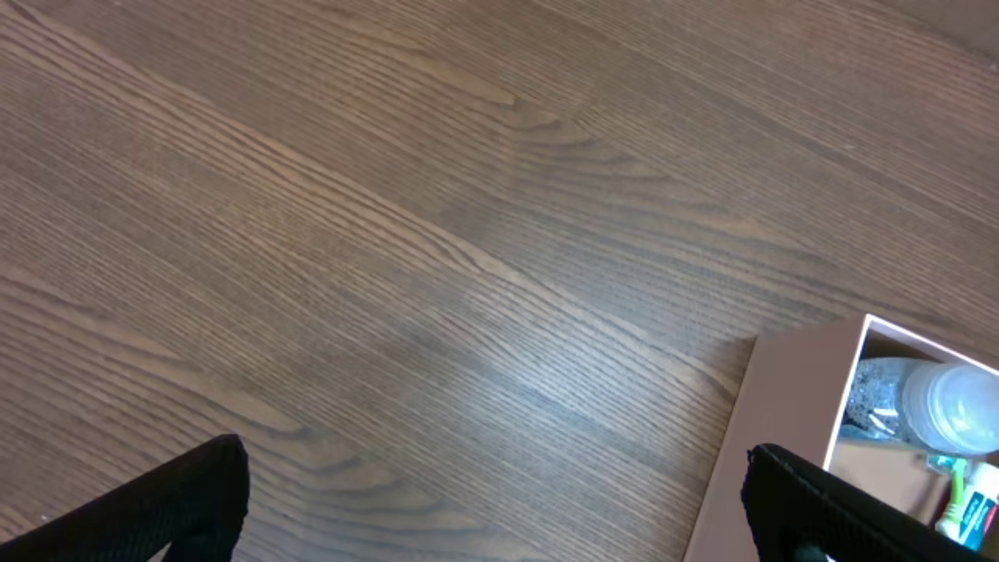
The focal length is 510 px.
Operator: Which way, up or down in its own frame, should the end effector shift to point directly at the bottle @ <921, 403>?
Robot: down
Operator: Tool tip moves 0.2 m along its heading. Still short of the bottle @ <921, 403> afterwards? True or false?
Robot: False.
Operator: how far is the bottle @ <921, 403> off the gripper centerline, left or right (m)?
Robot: 0.203 right
